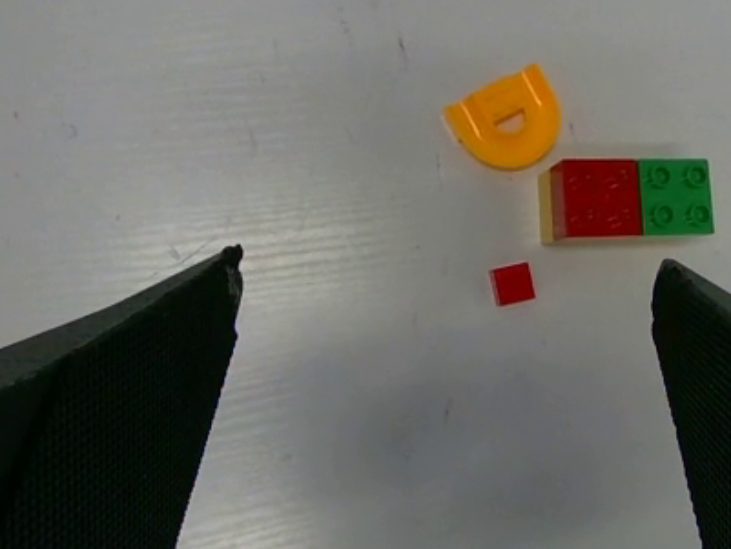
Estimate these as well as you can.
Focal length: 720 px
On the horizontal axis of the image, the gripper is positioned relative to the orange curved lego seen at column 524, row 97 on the left.
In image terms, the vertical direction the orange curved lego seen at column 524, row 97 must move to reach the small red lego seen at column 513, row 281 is down.
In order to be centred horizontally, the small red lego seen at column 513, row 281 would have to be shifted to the left.
